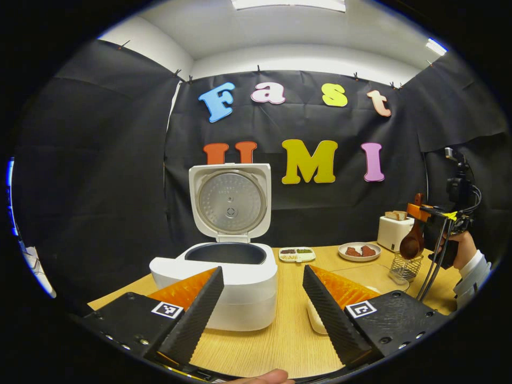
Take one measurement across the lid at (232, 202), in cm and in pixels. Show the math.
Actual size ≈ 23.4 cm
Edge pixels: (191, 202), (270, 202)
Apparent size = 270 - 191 = 79 px
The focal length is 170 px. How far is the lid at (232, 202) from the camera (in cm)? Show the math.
Depth = focal length × actual size / apparent size = 170 × 23.4 / 79 = 50.4 cm
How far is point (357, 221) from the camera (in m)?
1.036
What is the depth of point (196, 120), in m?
0.983
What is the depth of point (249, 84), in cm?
97.9
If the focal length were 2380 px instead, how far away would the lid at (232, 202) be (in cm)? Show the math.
Depth = focal length × actual size / apparent size = 2380 × 23.4 / 79 = 705.0 cm
